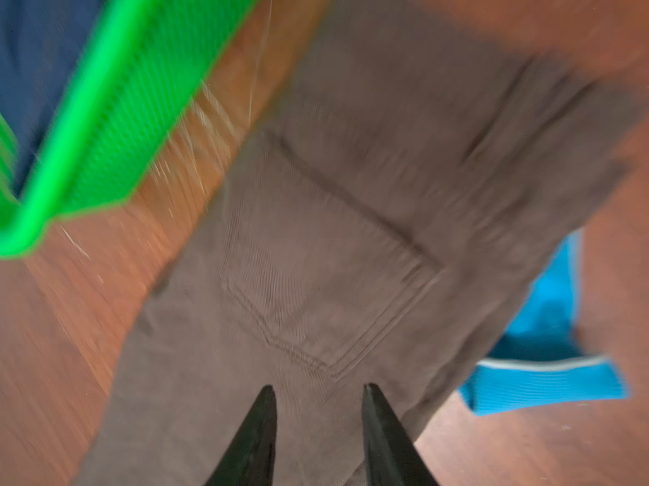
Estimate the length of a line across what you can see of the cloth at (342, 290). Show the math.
Real size ≈ 22.5 cm
Edges: (210, 207), (471, 371)
Size in the image = √((471 − 210)² + (371 − 207)²) = 308 px
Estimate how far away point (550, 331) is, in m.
0.157
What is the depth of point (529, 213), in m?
0.147
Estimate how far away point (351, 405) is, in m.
0.215
